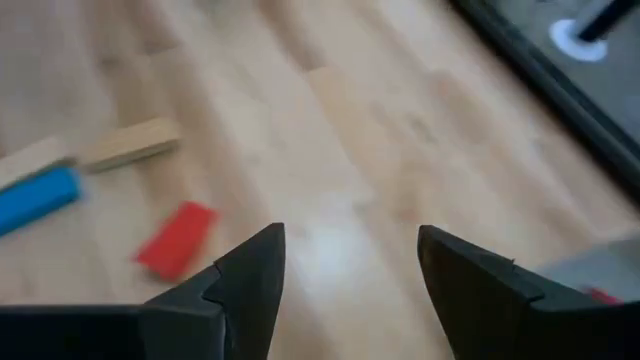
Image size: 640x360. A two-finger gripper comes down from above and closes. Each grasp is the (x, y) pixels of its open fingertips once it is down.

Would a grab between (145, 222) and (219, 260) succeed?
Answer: Yes

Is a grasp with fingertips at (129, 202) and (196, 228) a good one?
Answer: No

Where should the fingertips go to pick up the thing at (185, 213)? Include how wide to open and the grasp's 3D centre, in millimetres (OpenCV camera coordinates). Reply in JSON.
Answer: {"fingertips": [[150, 228], [212, 254]], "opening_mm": 53, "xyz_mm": [-110, 45, 246]}

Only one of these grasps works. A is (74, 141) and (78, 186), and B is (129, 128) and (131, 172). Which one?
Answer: B

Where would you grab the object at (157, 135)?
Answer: [[112, 121], [159, 179]]

